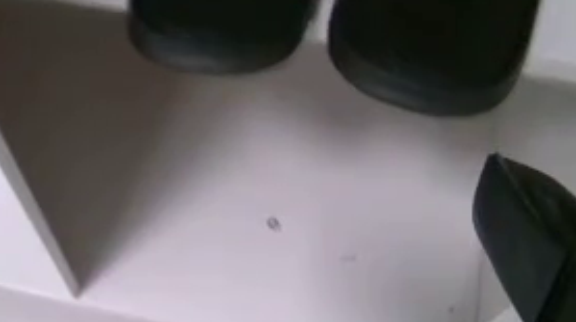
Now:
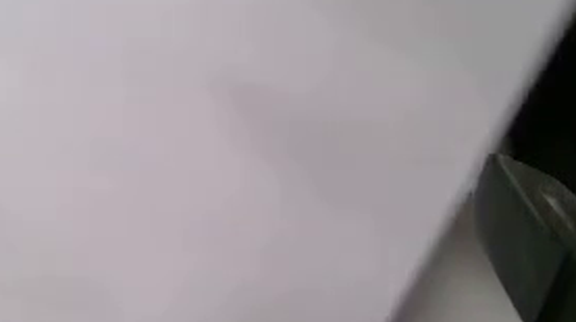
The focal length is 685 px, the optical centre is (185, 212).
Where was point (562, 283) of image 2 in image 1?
on the gripper
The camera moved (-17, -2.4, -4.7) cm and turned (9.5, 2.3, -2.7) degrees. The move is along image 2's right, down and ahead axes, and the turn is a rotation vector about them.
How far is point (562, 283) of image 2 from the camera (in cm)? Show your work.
Same point in image 1: it moves with the camera, so can't triangulate
Estimated depth ≈ 10.0 cm
